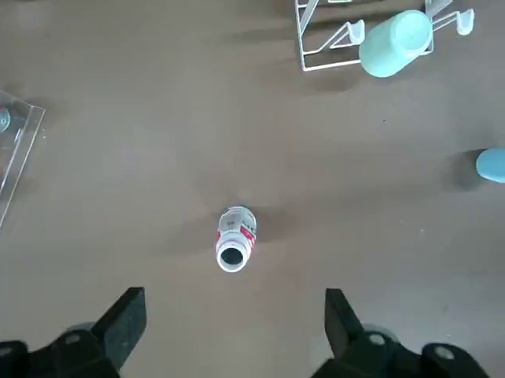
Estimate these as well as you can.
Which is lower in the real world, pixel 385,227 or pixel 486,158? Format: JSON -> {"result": "pixel 385,227"}
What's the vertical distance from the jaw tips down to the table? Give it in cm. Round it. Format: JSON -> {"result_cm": 42}
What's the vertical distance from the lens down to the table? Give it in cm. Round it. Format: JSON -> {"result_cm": 57}
